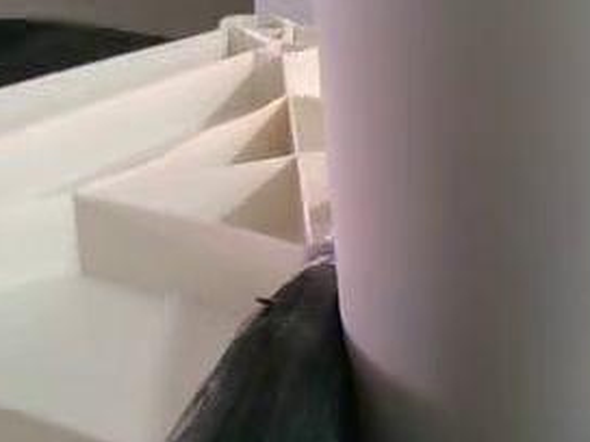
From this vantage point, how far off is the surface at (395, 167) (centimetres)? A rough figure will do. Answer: 6 centimetres
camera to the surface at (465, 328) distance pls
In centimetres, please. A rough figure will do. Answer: 7 centimetres
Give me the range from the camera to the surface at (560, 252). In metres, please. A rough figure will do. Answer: 0.06 metres
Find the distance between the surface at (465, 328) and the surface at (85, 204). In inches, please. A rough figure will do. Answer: 12 inches
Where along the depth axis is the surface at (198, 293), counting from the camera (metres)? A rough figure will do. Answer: 0.30 metres
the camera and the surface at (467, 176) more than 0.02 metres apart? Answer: Yes
